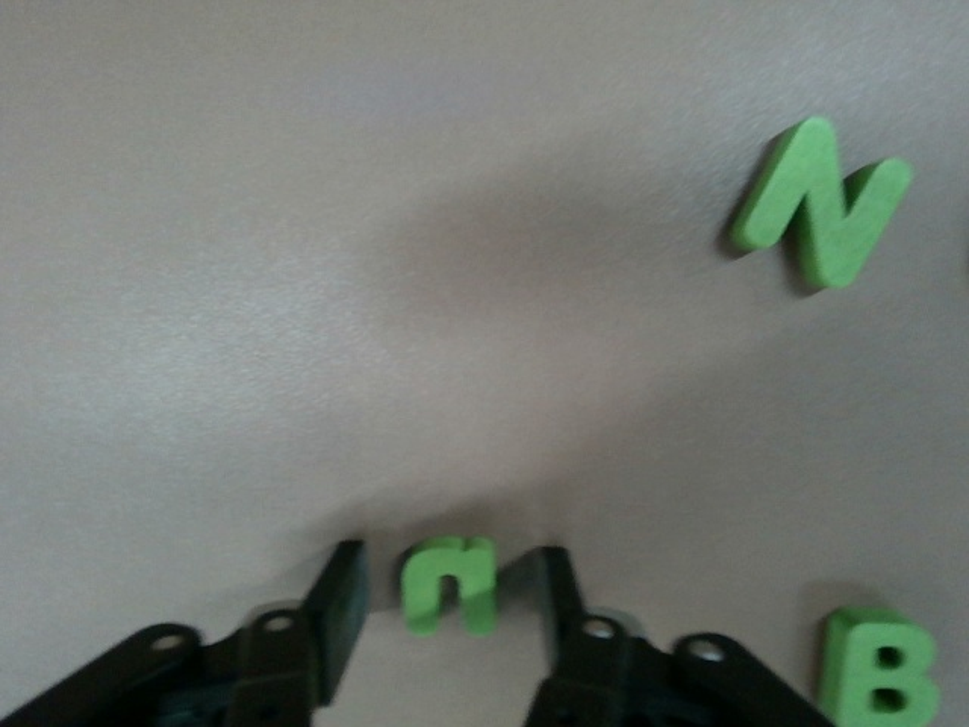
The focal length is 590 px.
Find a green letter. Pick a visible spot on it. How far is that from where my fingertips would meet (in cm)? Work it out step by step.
Where the fingertips would meet: at (452, 591), depth ≈ 16.4 cm
Green letter: at (798, 190), depth ≈ 13.4 cm
Forward = object depth - fingertip depth = 13.4 - 16.4 = -3.0 cm
Right of the fingertips ≈ 8.1 cm
Down from the fingertips ≈ -10.4 cm
Straight-line distance = √(forward² + right² + down²) = √((-3.0)² + 8.1² + (-10.4)²) = 13.5 cm
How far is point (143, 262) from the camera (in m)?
0.142
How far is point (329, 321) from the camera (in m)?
0.144
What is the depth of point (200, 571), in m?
0.152
